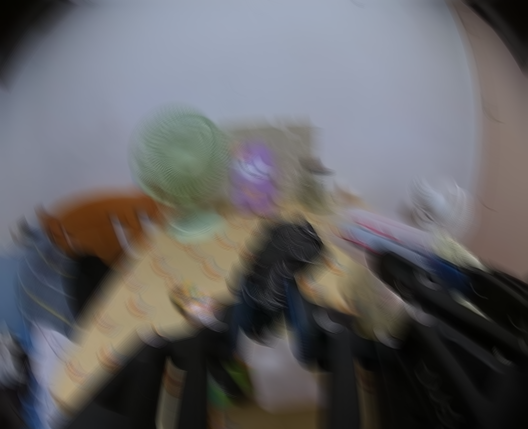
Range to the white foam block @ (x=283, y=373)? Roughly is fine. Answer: approx. 8 inches
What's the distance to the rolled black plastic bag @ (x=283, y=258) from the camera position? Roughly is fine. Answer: approx. 5 inches
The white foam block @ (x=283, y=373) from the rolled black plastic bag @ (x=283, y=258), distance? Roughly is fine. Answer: approx. 7 inches
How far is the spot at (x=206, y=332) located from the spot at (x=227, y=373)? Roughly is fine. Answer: approx. 6 inches
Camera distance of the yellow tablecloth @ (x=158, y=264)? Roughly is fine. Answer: approx. 16 inches
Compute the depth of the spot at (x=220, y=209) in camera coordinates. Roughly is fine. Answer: approx. 27 inches
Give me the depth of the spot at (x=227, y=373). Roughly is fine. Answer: approx. 7 inches
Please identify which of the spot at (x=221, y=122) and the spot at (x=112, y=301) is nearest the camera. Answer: the spot at (x=112, y=301)
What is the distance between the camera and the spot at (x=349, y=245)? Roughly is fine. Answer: approx. 5 inches
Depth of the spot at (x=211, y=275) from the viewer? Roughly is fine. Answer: approx. 15 inches
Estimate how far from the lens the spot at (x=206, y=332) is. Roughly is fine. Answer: approx. 3 inches
